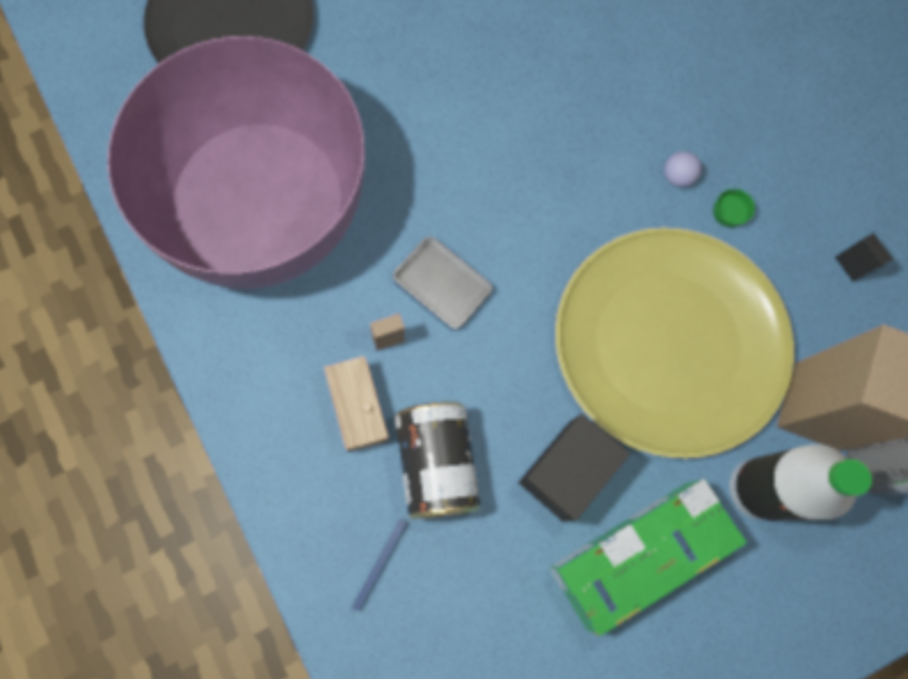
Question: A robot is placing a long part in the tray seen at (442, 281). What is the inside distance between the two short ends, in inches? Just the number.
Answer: 3.6

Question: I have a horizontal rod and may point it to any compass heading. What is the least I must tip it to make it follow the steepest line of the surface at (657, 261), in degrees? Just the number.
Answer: 15

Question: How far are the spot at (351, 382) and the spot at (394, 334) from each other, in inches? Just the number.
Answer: 2.7

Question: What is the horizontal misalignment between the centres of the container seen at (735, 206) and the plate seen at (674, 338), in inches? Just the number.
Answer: 6.8

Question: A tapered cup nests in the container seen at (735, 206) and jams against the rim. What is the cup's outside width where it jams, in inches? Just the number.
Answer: 1.6

